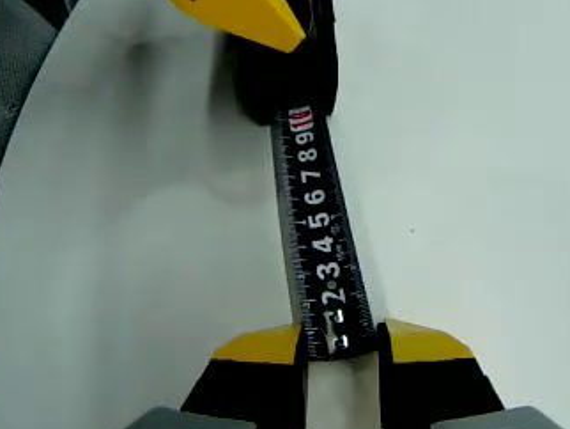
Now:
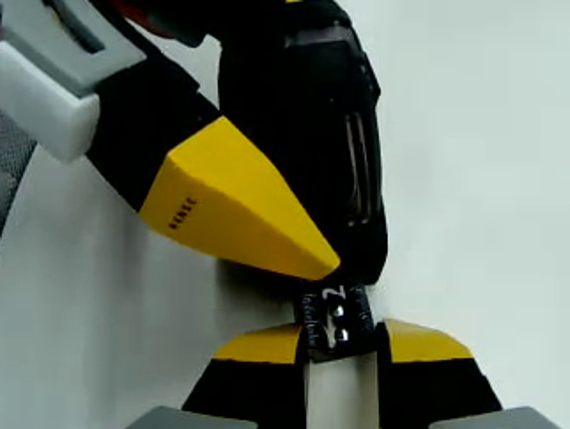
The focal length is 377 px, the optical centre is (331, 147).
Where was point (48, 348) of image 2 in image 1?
[62, 196]
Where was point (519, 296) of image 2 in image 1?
[459, 138]
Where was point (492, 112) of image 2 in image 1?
[447, 10]
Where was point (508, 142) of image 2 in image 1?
[458, 32]
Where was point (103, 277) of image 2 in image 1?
[116, 131]
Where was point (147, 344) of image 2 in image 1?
[152, 175]
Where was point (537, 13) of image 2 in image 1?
out of view
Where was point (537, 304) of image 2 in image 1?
[475, 145]
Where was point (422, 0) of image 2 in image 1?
out of view
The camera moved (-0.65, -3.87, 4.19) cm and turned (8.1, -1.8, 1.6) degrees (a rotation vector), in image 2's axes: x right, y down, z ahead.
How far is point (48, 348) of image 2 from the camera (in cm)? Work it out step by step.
In image 1: (62, 196)
Lens distortion: too large to triangulate
Depth ≈ 11.6 cm
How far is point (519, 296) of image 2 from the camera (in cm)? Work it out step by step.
In image 1: (459, 138)
Lens distortion: too large to triangulate
Depth ≈ 12.1 cm
